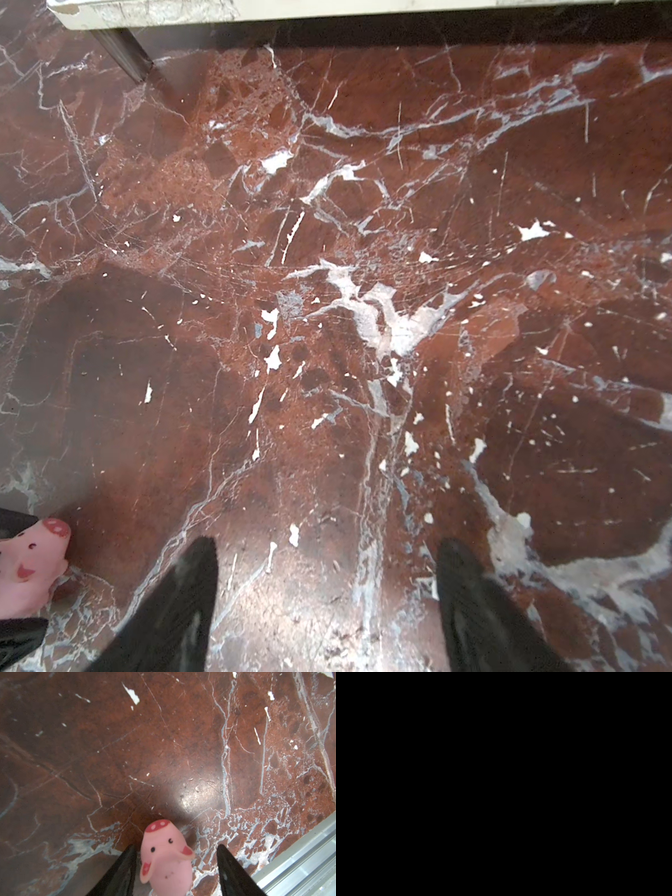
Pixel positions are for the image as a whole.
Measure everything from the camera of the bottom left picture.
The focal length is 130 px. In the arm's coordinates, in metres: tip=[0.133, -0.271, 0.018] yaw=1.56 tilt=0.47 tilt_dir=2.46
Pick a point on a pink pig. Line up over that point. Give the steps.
Pink pig: pixel (165, 855)
Where the gripper would land: (177, 853)
Offset right in the image ≈ -0.011 m
Offset up in the image ≈ 0.010 m
Image right, in the arm's axes = (cos(yaw), sin(yaw)) = (cos(1.56), sin(1.56)) = (0.011, 1.000)
Image up, in the arm's axes = (-sin(yaw), cos(yaw)) = (-1.000, 0.011)
Move = offset right × image right + offset up × image up = -0.011 × (0.011, 1.000) + 0.010 × (-1.000, 0.011) = (-0.010, -0.011) m
Target = tip + move = (0.133, -0.271) + (-0.010, -0.011) = (0.123, -0.282) m
Distance to move = √((-0.010)² + (-0.011)²) = 0.015 m
Lined up before the move (within 0.02 m)? 0.015 < 0.02, so yes
